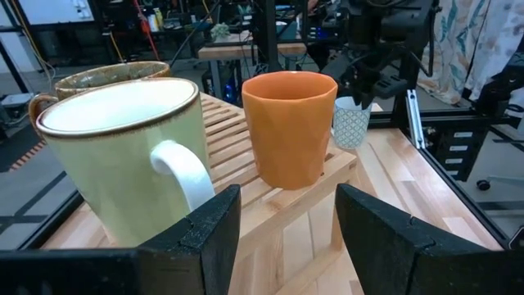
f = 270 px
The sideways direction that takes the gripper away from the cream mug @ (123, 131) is right.
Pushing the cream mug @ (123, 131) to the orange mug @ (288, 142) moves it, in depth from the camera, farther
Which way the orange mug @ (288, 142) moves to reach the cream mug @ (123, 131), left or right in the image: left.
